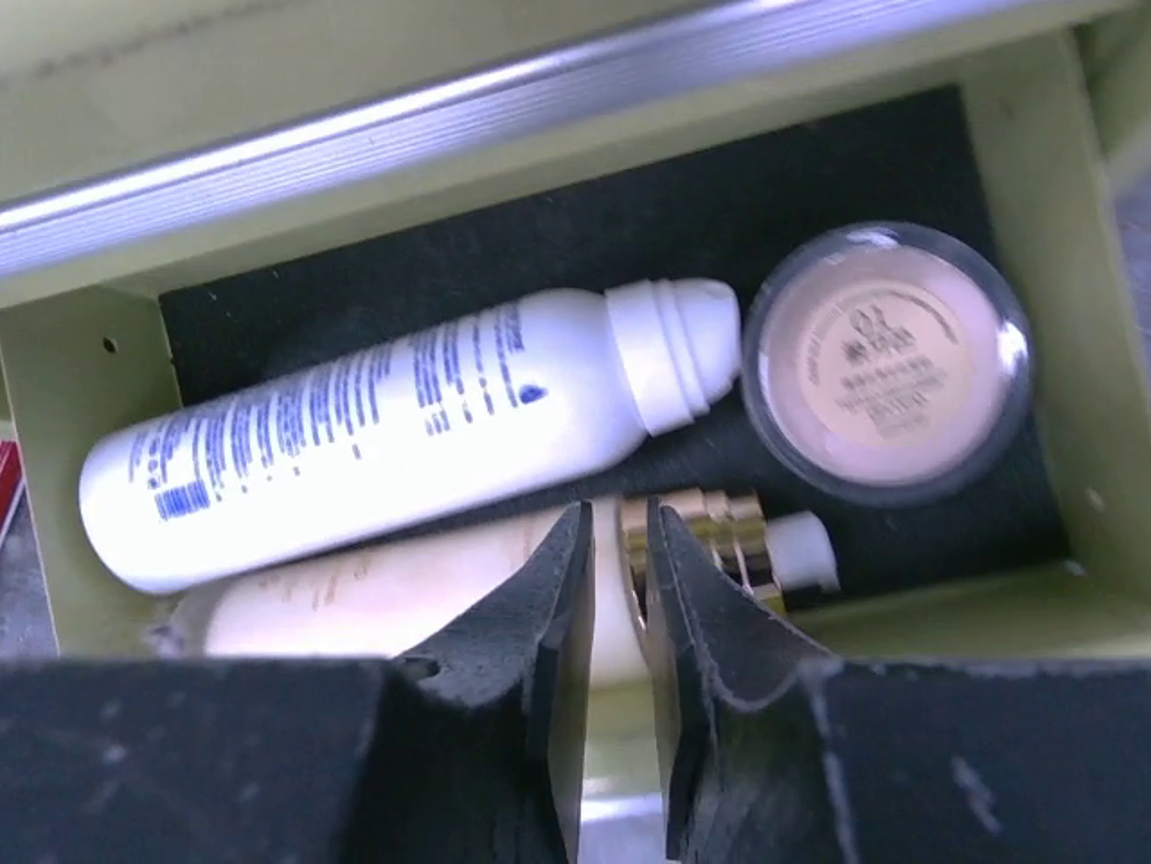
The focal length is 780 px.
> If a line-scan sensor read this frame column by column starting from the left edge, which would it capture first, the white bottle seen at <373, 441> or the gold collar? Answer in JSON.
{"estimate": "the white bottle"}
> Someone behind the camera has a finger on the round tan compact. Should I tell them to slide it left or right to reach the white bottle seen at <373, 441>? Answer in JSON.
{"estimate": "left"}
> If a waterline drawn on the image rose steadily from its bottom edge, which of the gold collar or the round tan compact would it reach first? Answer in JSON.
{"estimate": "the gold collar"}
